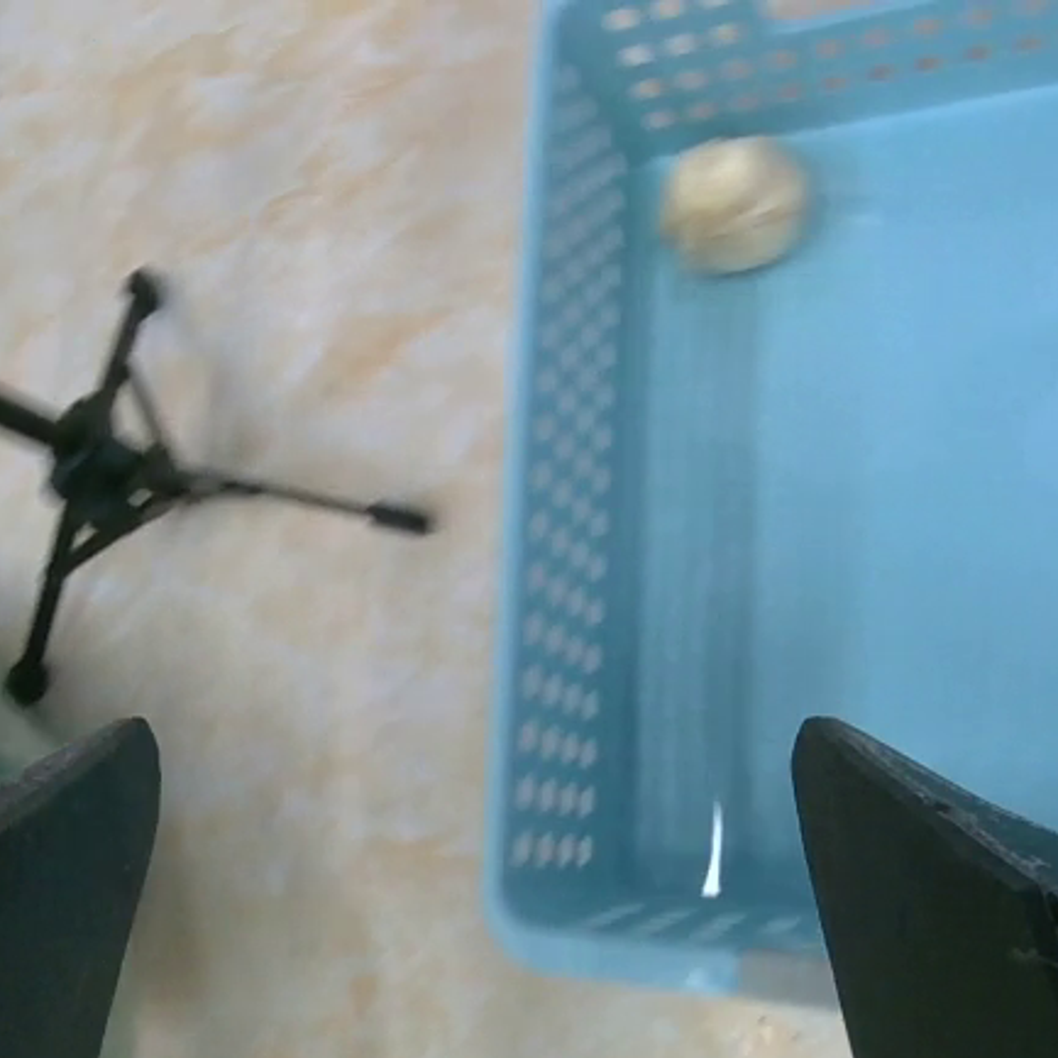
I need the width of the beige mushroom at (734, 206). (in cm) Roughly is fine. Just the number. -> 5
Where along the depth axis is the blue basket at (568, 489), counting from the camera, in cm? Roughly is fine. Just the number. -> 32
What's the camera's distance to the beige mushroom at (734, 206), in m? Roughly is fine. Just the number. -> 0.34
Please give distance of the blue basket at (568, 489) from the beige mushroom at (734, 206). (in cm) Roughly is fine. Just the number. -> 11
